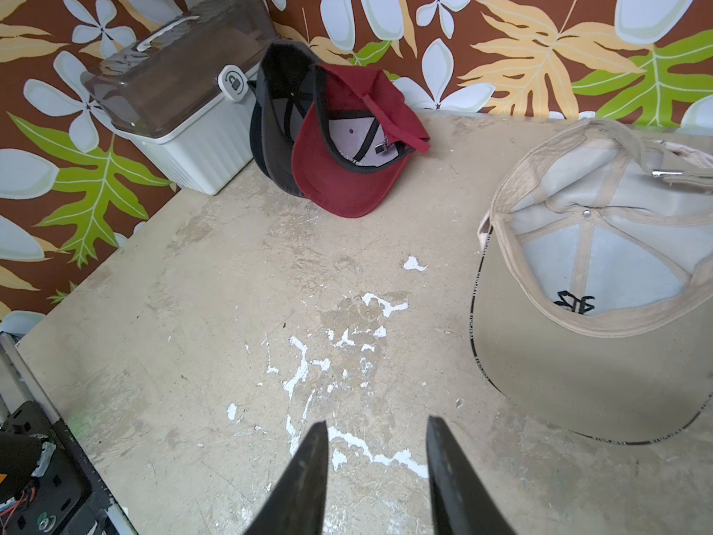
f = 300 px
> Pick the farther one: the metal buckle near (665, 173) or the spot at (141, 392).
the spot at (141, 392)
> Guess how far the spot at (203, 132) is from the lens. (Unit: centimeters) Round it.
56 cm
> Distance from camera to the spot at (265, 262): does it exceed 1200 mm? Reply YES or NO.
NO
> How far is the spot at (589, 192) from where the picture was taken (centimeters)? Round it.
31 cm
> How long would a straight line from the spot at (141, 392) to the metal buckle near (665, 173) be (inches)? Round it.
25 in
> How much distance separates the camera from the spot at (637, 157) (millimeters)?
264 mm
